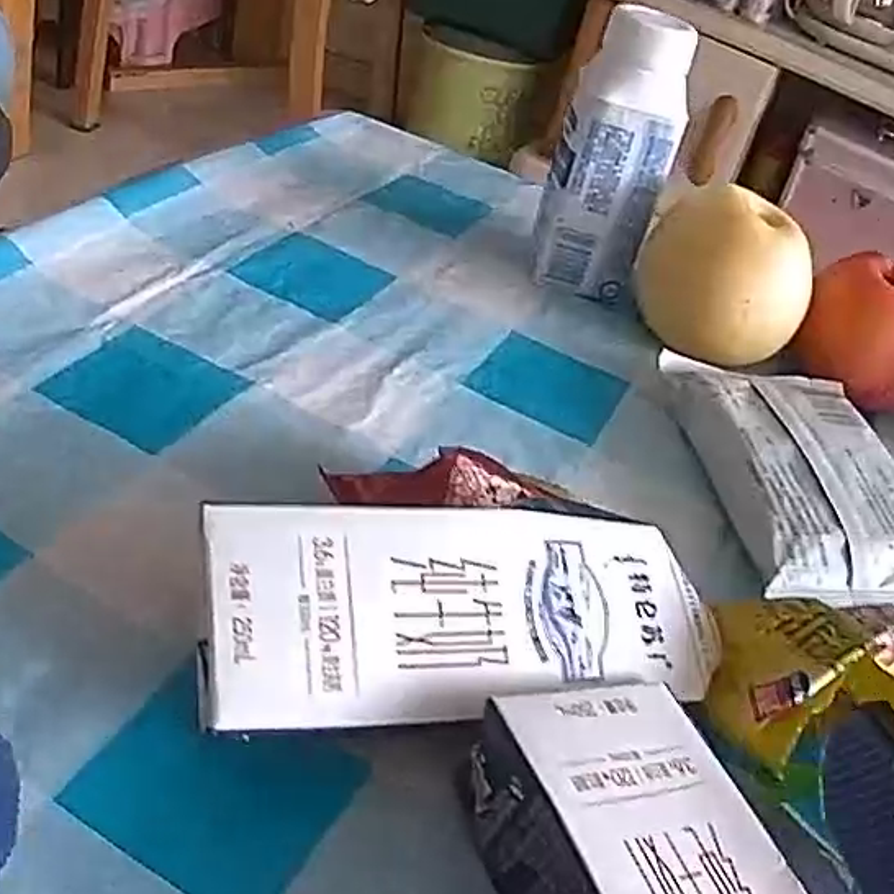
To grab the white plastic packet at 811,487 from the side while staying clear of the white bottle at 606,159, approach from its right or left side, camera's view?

Right

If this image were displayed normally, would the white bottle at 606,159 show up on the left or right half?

Right

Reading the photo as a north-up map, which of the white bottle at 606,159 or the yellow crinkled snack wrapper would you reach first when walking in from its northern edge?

The white bottle

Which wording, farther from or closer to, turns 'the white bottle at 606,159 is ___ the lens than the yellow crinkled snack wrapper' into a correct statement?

Farther from

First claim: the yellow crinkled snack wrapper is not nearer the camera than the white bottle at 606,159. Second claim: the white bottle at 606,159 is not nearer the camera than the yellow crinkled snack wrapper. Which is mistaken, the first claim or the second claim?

The first claim

